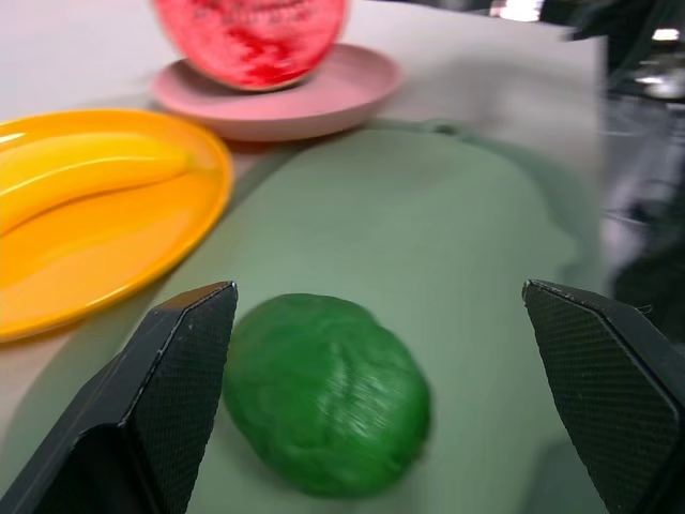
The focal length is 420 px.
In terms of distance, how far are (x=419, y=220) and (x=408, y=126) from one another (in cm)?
11.3

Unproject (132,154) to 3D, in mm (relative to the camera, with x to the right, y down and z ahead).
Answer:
(-123, -62, 245)

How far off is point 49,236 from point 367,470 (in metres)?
0.202

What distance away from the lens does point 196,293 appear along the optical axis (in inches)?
3.45

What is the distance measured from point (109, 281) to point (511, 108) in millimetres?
323

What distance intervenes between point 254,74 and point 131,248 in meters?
0.197

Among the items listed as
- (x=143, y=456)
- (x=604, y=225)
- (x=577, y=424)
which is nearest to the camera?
(x=143, y=456)

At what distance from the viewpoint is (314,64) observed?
34.7 centimetres

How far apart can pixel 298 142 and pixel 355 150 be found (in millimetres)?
41

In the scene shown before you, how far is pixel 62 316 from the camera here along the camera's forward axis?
0.525 feet

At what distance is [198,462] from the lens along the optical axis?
7.7 cm

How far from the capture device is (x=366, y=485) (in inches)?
4.26

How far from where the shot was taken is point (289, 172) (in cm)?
26.2

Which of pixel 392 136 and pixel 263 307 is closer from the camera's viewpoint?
pixel 263 307

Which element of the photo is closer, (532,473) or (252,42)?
(532,473)

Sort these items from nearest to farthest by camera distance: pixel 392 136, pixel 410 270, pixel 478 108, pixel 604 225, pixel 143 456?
pixel 143 456 < pixel 410 270 < pixel 604 225 < pixel 392 136 < pixel 478 108

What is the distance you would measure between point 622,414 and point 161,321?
0.257 feet

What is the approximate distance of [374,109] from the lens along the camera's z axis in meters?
0.293

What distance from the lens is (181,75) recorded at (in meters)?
0.343

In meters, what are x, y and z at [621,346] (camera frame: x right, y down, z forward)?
(0.045, 0.014, 0.067)

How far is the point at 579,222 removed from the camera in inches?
9.30

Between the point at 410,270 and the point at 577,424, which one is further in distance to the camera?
the point at 410,270

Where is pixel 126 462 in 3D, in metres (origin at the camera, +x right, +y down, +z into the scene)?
(-0.030, 0.029, 0.059)
